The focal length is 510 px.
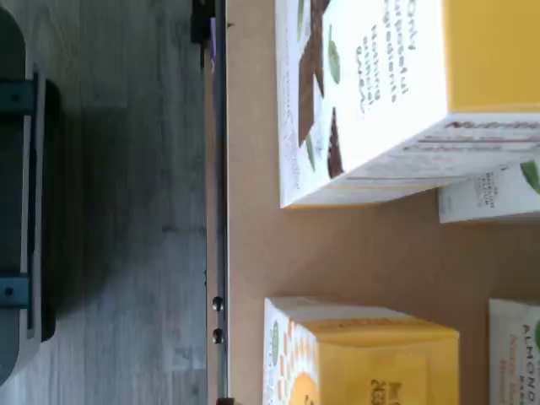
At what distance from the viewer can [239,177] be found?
0.928 feet

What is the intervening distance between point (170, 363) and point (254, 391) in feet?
2.420

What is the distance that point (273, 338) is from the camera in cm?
23.1

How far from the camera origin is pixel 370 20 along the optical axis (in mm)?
126

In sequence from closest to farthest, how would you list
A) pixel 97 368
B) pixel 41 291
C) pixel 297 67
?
pixel 297 67, pixel 41 291, pixel 97 368

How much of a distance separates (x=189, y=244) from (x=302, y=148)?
80.1cm

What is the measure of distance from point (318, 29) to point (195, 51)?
35.70 inches

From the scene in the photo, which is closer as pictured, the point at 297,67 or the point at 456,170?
the point at 456,170

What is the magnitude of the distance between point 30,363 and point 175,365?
0.255 m

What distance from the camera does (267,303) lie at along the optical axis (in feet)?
0.882

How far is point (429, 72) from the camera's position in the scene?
9.7 centimetres

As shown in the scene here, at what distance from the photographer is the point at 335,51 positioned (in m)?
0.157

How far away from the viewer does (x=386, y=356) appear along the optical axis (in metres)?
0.148

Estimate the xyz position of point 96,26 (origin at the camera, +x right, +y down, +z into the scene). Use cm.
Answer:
(-35.3, -36.2, 100.2)

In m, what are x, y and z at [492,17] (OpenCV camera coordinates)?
(0.039, -0.035, 0.093)

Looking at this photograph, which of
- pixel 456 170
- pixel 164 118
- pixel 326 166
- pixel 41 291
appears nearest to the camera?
pixel 456 170

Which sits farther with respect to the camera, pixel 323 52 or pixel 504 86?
pixel 323 52

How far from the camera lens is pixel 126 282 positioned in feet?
3.157

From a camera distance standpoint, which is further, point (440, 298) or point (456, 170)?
point (440, 298)

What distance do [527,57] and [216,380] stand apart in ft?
2.931

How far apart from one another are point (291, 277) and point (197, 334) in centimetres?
73.8

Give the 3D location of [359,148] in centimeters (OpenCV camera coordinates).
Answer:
(2.3, -1.7, 14.0)

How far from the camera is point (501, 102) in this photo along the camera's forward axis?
9.1 cm
